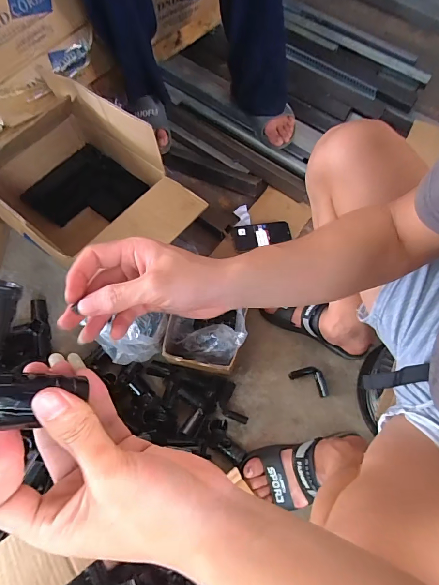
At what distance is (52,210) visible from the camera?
3.064ft

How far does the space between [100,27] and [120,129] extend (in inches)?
8.78

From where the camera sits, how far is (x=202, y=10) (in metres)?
0.927

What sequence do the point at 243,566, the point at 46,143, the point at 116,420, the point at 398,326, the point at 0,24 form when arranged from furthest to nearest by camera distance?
the point at 46,143
the point at 0,24
the point at 398,326
the point at 116,420
the point at 243,566

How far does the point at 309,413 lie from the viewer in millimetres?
719

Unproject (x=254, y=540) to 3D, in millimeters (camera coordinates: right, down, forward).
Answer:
(21, 143, 204)

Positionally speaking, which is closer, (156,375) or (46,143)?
(156,375)

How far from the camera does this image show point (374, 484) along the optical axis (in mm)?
349

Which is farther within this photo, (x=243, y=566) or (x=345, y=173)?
(x=345, y=173)

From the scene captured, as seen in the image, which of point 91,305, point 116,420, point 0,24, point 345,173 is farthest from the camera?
point 0,24

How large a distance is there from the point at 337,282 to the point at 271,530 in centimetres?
24.2

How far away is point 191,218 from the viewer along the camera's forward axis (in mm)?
705

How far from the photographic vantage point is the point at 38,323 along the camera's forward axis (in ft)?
2.584

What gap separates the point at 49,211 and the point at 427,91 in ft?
3.586

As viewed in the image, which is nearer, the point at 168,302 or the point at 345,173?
the point at 168,302

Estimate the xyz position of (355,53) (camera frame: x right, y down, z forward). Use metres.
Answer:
(0.406, -0.712, 1.015)

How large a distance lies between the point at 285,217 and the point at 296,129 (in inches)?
8.84

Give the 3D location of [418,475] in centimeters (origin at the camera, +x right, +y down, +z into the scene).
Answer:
(21.0, 19.3, 36.3)

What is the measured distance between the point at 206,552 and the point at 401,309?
437 millimetres

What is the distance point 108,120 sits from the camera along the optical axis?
75.7 cm

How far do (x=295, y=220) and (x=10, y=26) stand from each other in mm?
707

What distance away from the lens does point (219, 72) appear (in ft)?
3.299

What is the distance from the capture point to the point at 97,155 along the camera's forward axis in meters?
0.964
